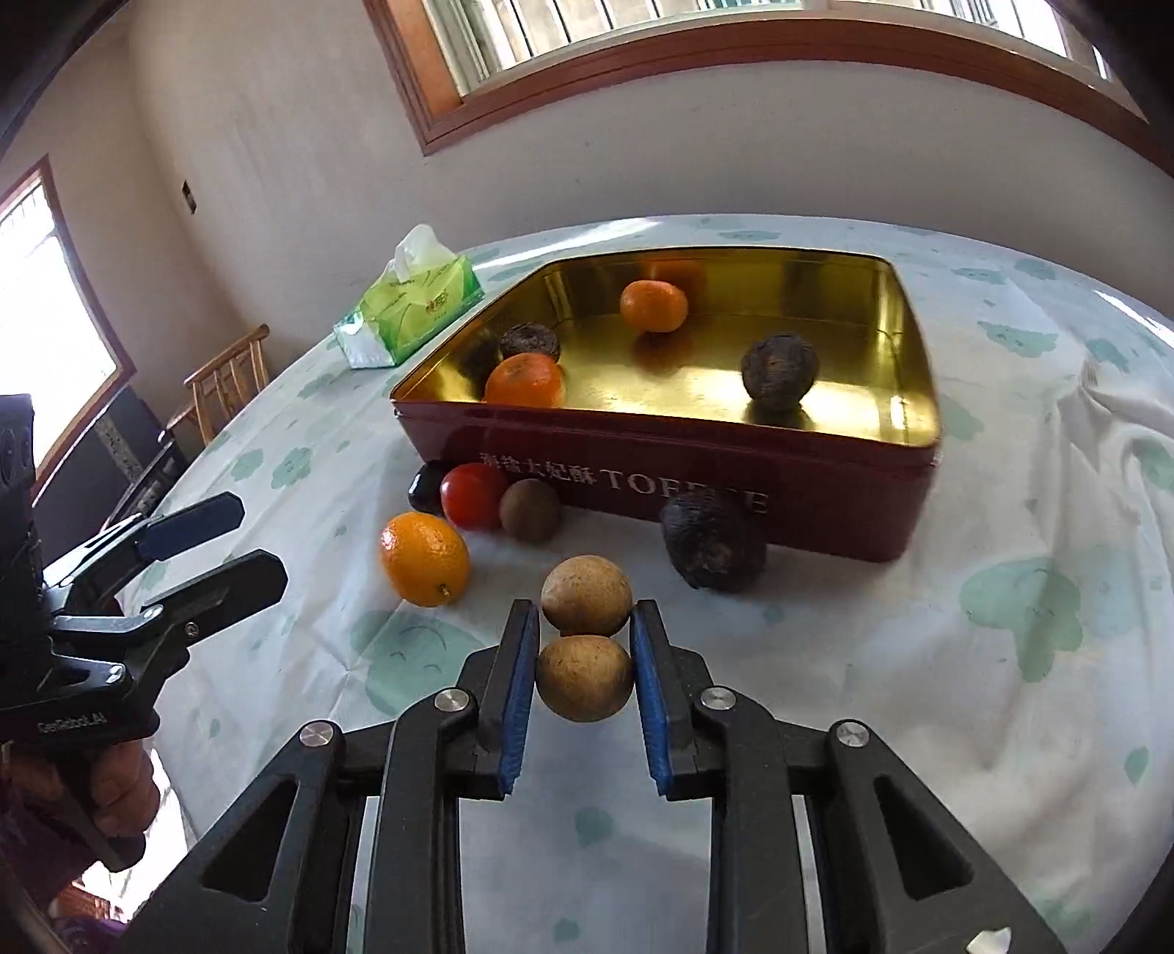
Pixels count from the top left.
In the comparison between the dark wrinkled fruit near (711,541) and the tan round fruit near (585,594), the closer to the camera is the tan round fruit.
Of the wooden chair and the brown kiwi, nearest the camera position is the brown kiwi.
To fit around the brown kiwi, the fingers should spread twenty-five millimetres.
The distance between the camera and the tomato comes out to one hundred seventy-nine millimetres.
